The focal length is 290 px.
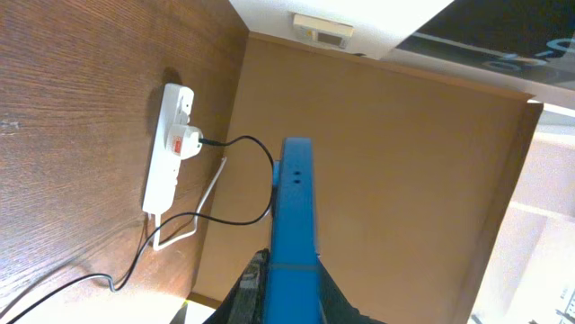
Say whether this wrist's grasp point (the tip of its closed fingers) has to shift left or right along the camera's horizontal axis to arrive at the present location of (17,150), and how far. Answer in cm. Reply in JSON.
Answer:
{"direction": "left", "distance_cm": 21.5}

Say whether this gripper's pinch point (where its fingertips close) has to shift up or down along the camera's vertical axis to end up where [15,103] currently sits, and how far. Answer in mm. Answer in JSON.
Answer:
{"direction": "up", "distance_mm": 78}

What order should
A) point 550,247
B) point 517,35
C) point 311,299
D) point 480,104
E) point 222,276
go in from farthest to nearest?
point 550,247 → point 222,276 → point 480,104 → point 517,35 → point 311,299

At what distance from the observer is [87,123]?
296 millimetres

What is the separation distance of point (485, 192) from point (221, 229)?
2.464 ft

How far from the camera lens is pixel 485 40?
2.044 feet

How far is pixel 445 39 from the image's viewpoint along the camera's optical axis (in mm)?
680

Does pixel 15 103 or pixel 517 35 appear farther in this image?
pixel 517 35

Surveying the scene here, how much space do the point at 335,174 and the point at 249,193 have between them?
0.256 m

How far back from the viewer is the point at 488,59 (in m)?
0.707

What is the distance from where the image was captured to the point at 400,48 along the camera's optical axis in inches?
29.95

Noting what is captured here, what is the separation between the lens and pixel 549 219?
87.74 inches

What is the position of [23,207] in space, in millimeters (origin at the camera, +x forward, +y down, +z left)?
(248, 39, 227)

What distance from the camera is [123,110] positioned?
34.8 cm

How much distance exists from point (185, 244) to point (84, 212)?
41.9 cm

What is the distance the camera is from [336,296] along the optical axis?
0.064 m

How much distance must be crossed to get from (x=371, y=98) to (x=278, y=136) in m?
0.272

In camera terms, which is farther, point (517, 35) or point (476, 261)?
point (476, 261)

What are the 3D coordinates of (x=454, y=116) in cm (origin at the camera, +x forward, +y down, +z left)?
(76.9, -12.2, -44.1)

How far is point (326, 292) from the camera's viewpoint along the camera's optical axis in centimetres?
6.6

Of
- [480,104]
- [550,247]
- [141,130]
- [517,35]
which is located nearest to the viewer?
[141,130]

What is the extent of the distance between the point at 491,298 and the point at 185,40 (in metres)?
2.945

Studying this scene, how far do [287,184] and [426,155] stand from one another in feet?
2.542

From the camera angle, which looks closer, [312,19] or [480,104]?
[312,19]

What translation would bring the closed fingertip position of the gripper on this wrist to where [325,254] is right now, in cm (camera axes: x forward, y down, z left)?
(74.8, 23.1, -11.0)

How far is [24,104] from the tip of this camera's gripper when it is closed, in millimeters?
257

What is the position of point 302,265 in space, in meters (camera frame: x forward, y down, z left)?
(0.079, 0.028, -0.004)
